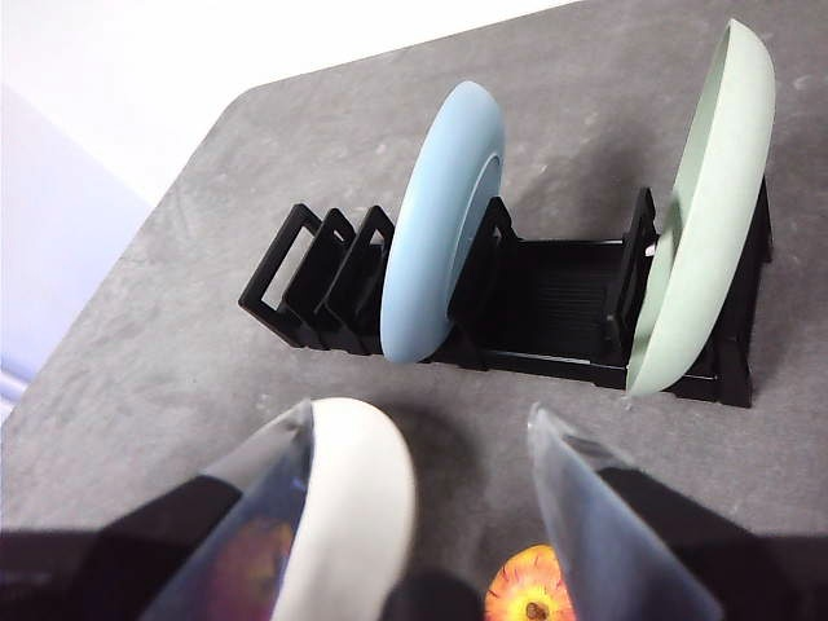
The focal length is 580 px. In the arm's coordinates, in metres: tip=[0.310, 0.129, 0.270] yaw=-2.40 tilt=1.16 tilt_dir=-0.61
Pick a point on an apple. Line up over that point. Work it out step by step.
Apple: pixel (531, 585)
Going straight down, the gripper lands: below the picture
Gap right in the picture ≈ -0.033 m
Gap up in the picture ≈ 0.023 m
Picture right, in the arm's axes = (cos(yaw), sin(yaw)) = (cos(-2.40), sin(-2.40)) = (-0.737, -0.675)
Picture up, in the arm's axes = (-sin(yaw), cos(yaw)) = (0.675, -0.737)
Move = gap right * picture right + gap up * picture up = -0.033 * (-0.737, -0.675) + 0.023 * (0.675, -0.737) = (0.040, 0.005) m
Goal = tip + move = (0.310, 0.129) + (0.040, 0.005) = (0.350, 0.134) m
Length of the move = sqrt(0.040^2 + 0.005^2) = 0.040 m
Already lined up (within 0.02 m)? 0.040 >= 0.02, so no
